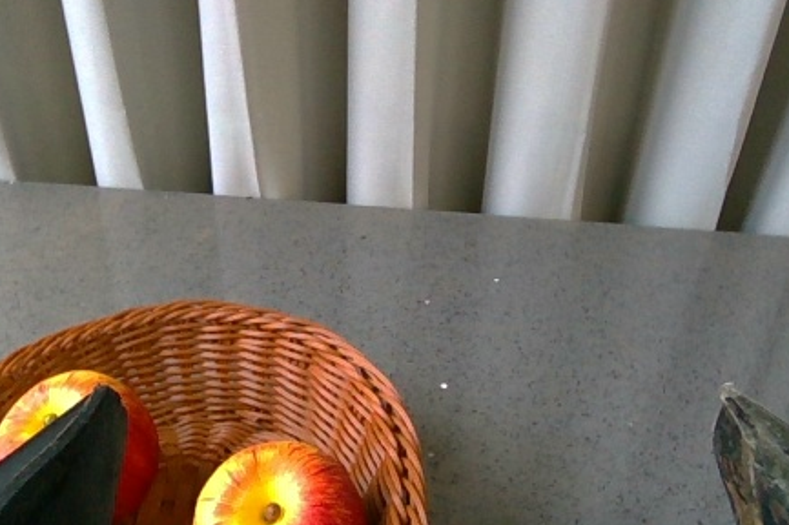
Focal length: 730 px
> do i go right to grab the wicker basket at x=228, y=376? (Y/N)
N
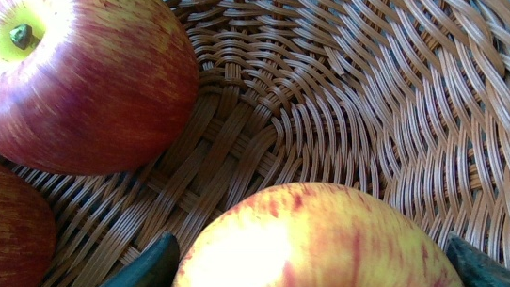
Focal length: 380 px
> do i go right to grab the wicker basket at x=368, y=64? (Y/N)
Y
